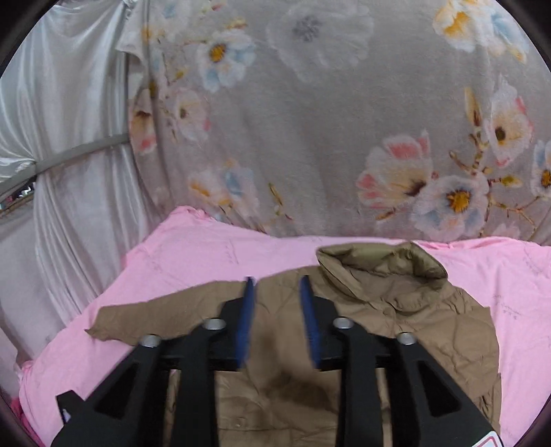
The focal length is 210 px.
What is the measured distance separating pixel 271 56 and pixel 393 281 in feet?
1.709

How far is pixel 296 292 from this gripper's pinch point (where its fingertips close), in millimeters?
287

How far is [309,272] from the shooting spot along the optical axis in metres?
0.439

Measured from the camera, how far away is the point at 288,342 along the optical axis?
30.5 cm

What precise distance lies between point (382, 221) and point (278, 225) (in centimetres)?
28.7

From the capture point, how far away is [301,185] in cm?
50.7

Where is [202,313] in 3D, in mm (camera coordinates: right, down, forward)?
(-143, 159, 372)

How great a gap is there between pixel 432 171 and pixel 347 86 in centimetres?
24.6

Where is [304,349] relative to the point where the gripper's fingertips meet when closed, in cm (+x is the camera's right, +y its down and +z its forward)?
(4.1, 14.5, 16.0)

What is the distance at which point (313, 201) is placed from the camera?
521 mm

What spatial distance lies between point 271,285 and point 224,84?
47.4 cm

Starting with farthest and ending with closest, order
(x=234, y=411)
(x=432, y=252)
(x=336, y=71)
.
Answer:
(x=432, y=252) → (x=336, y=71) → (x=234, y=411)

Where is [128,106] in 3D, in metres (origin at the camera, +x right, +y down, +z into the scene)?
(-0.458, -0.386, 0.455)

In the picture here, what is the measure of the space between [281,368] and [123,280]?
52.0 cm

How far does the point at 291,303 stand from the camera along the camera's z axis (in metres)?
0.381

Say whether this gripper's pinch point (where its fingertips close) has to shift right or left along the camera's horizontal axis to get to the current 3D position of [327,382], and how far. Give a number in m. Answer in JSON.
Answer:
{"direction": "right", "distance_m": 0.068}

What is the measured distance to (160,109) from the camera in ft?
1.728

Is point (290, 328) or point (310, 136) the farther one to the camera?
point (310, 136)

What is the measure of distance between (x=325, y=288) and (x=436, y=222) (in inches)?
12.74

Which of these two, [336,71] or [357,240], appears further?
[357,240]

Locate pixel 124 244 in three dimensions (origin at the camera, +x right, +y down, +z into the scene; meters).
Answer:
(-0.496, 0.043, 0.570)

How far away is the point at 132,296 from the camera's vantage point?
0.452m

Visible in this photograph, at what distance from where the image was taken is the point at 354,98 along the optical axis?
1.088ft

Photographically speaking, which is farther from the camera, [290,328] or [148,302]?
[148,302]

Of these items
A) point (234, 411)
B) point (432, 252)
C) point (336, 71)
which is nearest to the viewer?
point (234, 411)

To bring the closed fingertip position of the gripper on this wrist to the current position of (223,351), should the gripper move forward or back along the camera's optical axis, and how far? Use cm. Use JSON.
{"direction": "back", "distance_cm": 6.1}

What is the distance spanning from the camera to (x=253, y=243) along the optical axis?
598 millimetres
